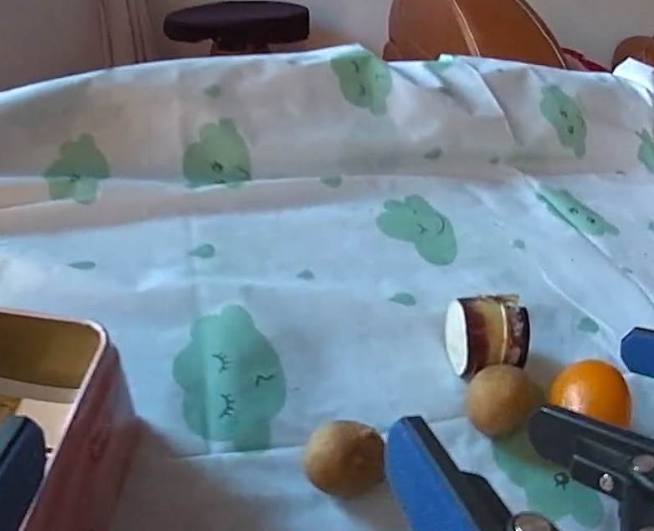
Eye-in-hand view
Query: farther from camera: the spot at pixel x=489, y=388 than the spot at pixel x=18, y=227?
Result: no
Query: What is the depth value of the spot at pixel x=338, y=297?
Result: around 23.5 cm
Query: How long would a straight line from the spot at pixel x=18, y=227 to the spot at pixel x=338, y=297 be?
Result: around 18.6 cm
Query: Estimate the distance between the camera and the spot at pixel x=326, y=6.
Result: around 217.6 cm
Query: Which is closer to where the photo was taken from, the spot at pixel x=414, y=391 or the spot at pixel x=268, y=91?
Result: the spot at pixel x=414, y=391
Query: Looking at this photo, what's the depth of the spot at pixel x=264, y=38?
Result: around 182.2 cm
Query: I'm wondering how far the spot at pixel x=414, y=391 is from the spot at pixel x=326, y=6.
Result: around 234.7 cm
